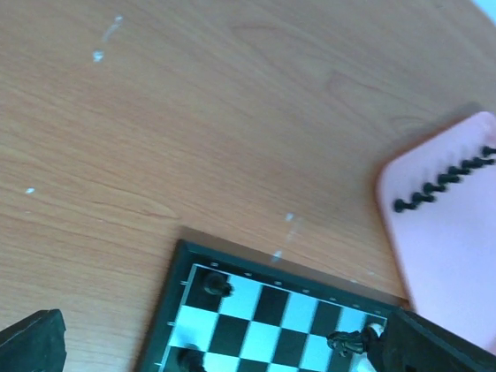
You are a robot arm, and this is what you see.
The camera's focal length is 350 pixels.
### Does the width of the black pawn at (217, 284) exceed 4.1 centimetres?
No

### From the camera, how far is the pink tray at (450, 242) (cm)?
41.7 centimetres

